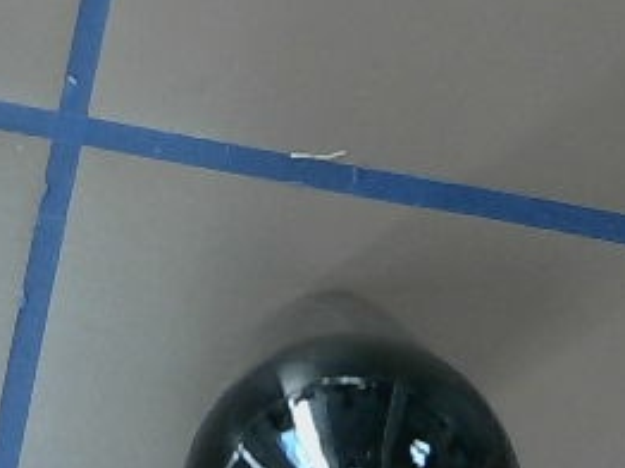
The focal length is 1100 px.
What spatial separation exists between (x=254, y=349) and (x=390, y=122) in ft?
0.297

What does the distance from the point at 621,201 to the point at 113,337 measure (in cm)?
18.0

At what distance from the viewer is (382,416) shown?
213 millimetres

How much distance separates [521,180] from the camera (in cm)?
37.7

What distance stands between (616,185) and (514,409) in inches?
3.33

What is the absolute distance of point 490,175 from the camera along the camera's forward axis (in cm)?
37.7

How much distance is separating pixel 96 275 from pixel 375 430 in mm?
190

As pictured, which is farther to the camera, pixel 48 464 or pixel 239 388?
pixel 48 464

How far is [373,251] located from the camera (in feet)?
1.241

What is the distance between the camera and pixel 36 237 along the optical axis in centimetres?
37.8

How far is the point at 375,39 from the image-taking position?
376mm

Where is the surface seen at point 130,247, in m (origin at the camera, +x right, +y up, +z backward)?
(-0.062, -0.004, -0.378)

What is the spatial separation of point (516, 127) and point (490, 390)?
9.0cm

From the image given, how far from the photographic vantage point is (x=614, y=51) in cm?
37.6

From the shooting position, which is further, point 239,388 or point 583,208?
point 583,208

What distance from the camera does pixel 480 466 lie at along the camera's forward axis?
0.714 feet

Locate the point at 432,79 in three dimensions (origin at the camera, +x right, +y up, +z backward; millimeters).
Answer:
(41, 53, -376)

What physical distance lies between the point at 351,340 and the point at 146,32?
0.183 meters

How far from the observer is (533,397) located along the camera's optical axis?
38.0 centimetres

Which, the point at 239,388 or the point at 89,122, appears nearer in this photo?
the point at 239,388

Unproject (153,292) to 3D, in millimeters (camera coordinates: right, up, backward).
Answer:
(-54, -20, -379)
